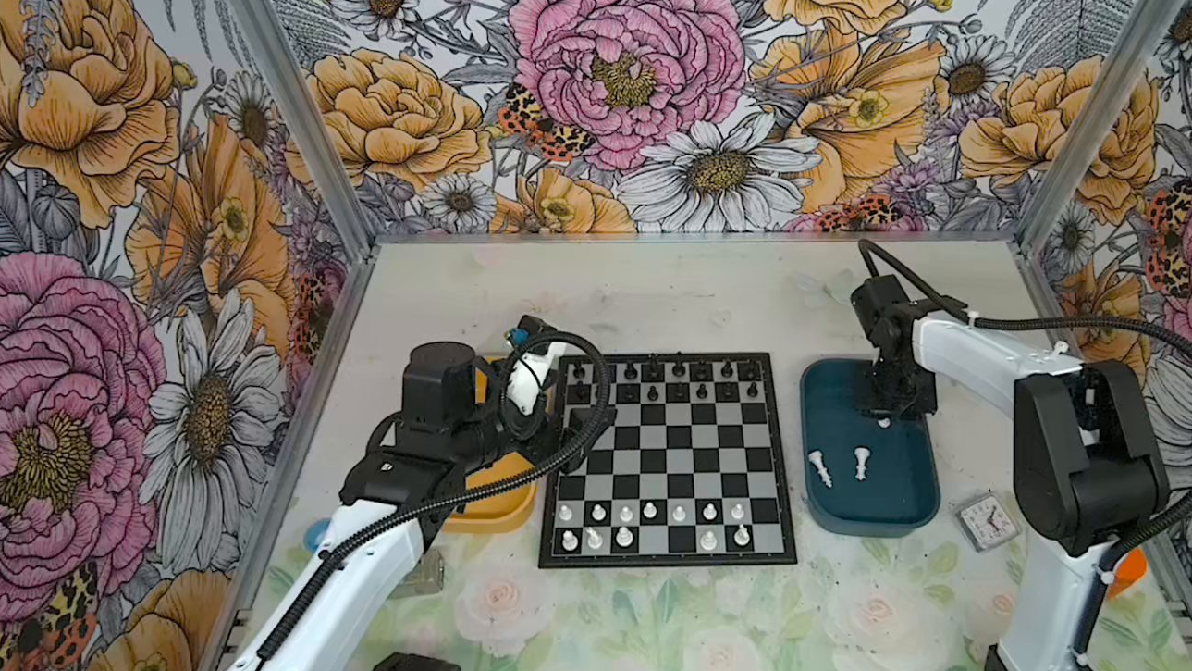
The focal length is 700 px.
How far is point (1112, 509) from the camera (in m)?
0.530
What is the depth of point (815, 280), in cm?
117.4
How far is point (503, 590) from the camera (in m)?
0.855
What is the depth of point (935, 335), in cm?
70.1
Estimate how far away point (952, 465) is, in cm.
96.5
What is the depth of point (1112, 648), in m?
0.822
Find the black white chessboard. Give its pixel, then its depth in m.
(686, 470), 0.937 m
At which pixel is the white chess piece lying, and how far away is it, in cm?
(815, 453), 95.3 cm
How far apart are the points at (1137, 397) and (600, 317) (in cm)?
75.8
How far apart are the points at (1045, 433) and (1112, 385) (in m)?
0.072
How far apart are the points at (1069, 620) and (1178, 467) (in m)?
0.474
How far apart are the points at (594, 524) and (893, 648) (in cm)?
38.3
